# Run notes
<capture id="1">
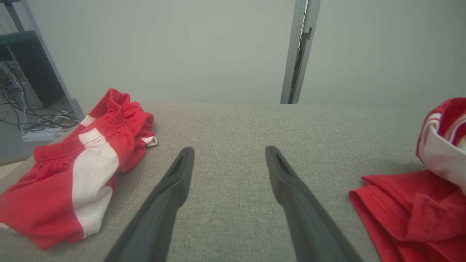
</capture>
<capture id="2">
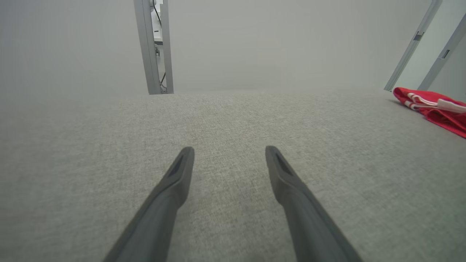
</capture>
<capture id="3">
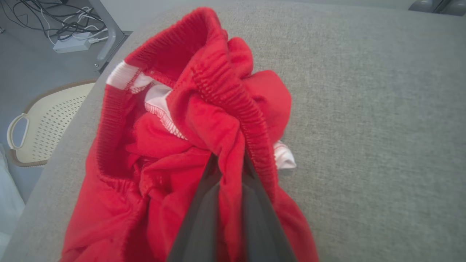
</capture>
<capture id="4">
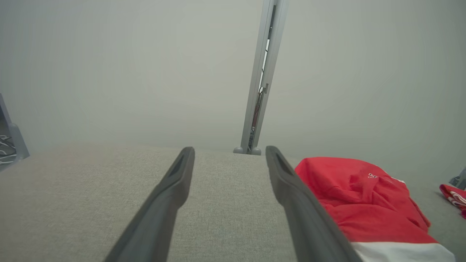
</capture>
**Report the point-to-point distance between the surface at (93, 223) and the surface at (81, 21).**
About 63.4 centimeters, straight-line.

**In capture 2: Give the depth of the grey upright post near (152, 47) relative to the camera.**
It's roughly 43.9 centimeters from the lens.

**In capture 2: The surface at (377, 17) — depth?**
Close to 58.7 centimeters.

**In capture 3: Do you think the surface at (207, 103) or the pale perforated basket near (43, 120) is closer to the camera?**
The surface at (207, 103) is in front.

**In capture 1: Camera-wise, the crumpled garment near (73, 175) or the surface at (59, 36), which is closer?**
Going with the crumpled garment near (73, 175).

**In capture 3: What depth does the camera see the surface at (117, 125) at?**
It's roughly 13.3 centimeters from the lens.

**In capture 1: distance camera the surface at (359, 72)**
That's 59.6 centimeters.

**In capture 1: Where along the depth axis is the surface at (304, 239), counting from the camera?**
Estimated at 6.0 centimeters.

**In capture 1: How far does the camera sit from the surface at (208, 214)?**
The surface at (208, 214) sits about 17.8 centimeters away.

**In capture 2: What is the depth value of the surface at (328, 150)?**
Around 15.5 centimeters.

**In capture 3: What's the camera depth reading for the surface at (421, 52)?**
The depth is 14.5 centimeters.

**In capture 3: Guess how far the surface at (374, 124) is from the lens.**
Roughly 12.3 centimeters.

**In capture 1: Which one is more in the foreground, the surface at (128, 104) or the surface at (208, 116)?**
That would be the surface at (128, 104).

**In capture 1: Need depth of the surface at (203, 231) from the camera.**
It's about 16.6 centimeters away.

